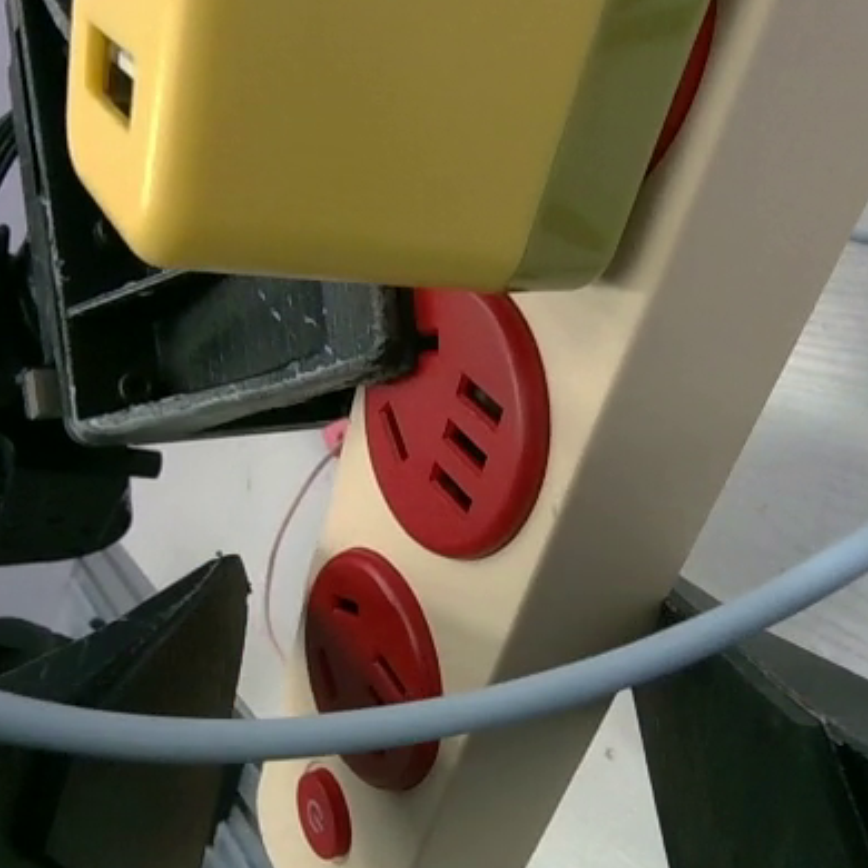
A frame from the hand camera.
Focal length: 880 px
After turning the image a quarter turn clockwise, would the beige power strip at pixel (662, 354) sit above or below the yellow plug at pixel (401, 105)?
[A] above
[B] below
[B]
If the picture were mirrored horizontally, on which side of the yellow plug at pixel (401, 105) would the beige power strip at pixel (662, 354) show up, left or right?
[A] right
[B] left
[B]
